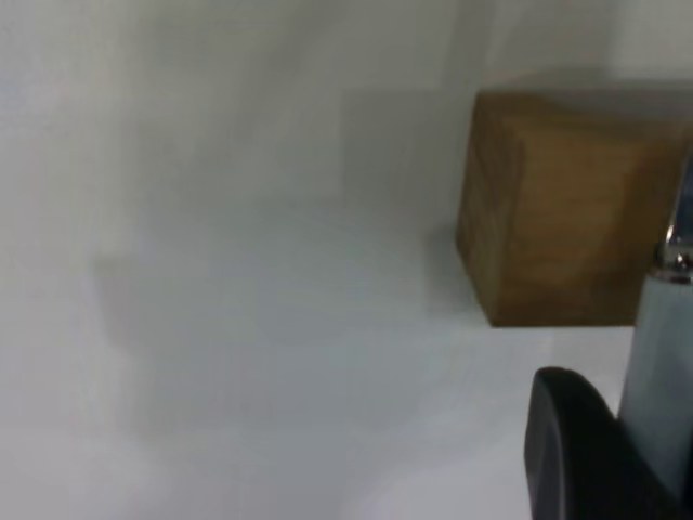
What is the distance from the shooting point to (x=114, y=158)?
0.394 feet

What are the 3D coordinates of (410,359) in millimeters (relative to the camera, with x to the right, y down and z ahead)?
(13, 20, 146)

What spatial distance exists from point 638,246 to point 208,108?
75mm

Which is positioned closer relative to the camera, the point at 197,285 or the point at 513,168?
the point at 513,168

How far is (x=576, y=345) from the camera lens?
0.15 m

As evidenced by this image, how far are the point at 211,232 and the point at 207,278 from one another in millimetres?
11

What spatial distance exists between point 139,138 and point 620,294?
0.08 meters

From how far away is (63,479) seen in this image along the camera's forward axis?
0.516ft

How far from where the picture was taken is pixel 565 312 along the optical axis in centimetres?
9.9

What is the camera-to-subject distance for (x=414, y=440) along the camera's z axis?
15.8cm

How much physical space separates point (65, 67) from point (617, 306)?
0.10 m

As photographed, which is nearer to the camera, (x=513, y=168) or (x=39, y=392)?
(x=513, y=168)

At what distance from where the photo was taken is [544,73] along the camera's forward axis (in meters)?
0.12

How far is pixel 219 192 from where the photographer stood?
12.4 centimetres

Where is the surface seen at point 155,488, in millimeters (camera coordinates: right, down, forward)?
(-49, 54, 165)

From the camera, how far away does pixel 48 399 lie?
14.6 centimetres

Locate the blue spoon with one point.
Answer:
[663, 369]

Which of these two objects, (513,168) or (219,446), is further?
(219,446)
